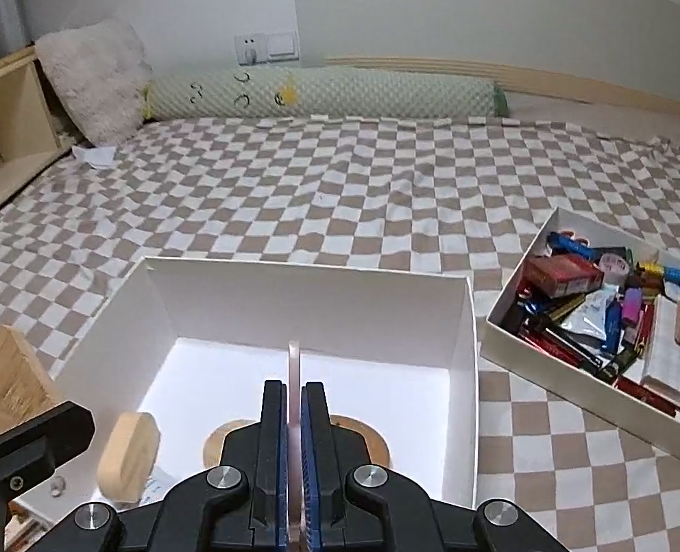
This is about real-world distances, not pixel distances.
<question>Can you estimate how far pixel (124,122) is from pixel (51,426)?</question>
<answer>98.8 cm.</answer>
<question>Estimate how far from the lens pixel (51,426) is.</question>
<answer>10.2 cm.</answer>
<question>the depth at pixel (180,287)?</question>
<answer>39.7 cm.</answer>
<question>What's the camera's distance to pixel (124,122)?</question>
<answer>88.5 cm.</answer>
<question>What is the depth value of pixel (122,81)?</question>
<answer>85.8 cm.</answer>
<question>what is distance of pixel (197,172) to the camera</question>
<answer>76.2 cm.</answer>
